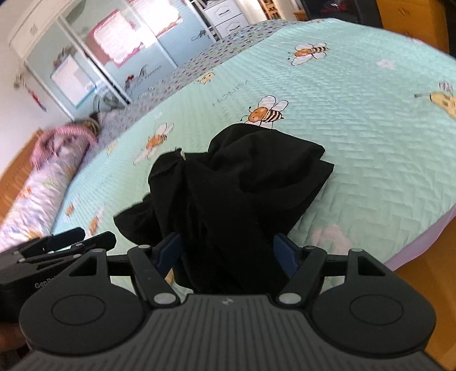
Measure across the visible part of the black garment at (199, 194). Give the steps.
Actual span ≈ 15.5 cm
Edge pixels: (149, 174), (288, 231)
Span in the image = √((288 - 149)² + (231 - 174)²) = 150 px
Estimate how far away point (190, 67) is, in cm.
116.3
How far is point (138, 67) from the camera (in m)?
2.03
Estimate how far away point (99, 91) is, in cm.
205.0
